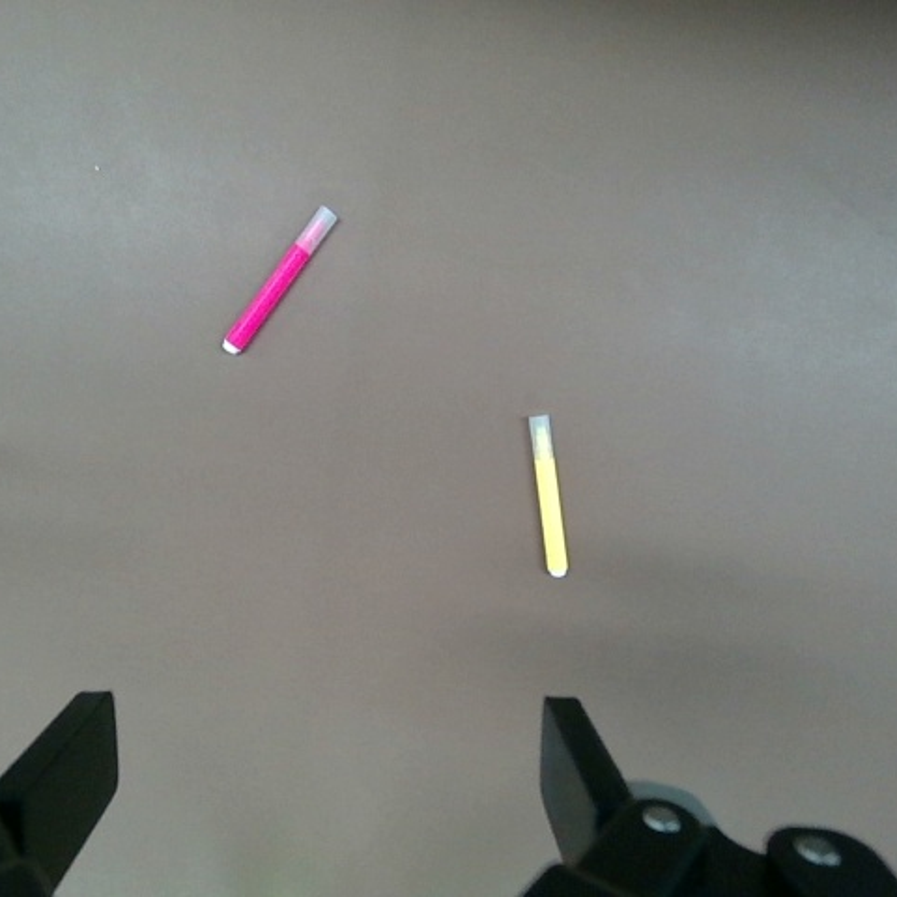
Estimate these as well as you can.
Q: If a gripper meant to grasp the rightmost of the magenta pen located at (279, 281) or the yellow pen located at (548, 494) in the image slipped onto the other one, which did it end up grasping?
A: the magenta pen
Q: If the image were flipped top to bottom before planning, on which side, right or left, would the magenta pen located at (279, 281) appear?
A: left
